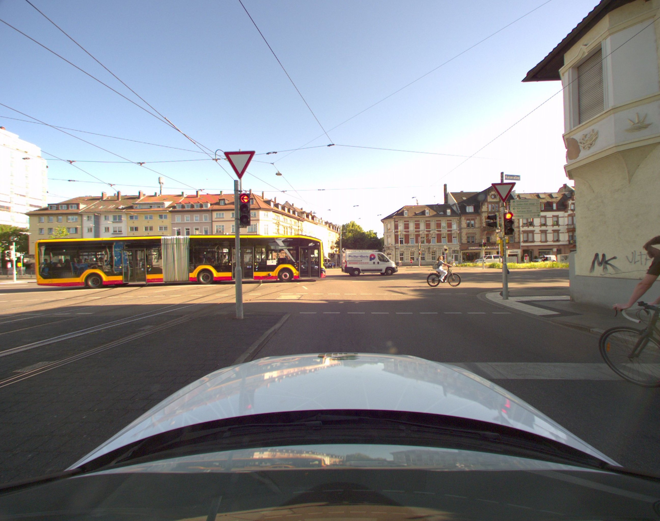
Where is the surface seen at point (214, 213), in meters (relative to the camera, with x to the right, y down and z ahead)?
(-28.47, -10.60, 58.30)

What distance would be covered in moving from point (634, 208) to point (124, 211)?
253ft

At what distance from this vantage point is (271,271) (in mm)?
16625

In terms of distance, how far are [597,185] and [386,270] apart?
15.7 metres

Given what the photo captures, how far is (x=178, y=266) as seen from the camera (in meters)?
16.0

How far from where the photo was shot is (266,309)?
7.37m

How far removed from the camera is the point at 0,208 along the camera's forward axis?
237 feet

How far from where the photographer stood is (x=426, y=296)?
10.1 meters

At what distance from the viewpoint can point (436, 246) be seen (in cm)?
5726

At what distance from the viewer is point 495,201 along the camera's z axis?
5645 cm

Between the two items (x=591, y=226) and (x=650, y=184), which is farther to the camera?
(x=591, y=226)

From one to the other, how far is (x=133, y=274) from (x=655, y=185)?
24841mm

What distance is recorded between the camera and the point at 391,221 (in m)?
58.0

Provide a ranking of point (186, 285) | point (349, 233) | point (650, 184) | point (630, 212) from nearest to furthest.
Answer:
1. point (650, 184)
2. point (630, 212)
3. point (186, 285)
4. point (349, 233)

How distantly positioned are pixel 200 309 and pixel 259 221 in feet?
175

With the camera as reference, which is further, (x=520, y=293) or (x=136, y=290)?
(x=136, y=290)

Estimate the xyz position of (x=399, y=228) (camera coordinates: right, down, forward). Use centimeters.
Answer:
(1524, -699, 5773)

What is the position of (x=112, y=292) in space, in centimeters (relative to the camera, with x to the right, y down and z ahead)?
(-1175, 174, 1308)

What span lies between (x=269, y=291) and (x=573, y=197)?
11.5m

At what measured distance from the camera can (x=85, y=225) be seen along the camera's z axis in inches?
2312

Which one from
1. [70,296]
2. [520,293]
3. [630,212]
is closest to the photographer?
[630,212]

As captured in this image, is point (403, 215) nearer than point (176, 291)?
No

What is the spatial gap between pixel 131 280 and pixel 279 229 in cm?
4841
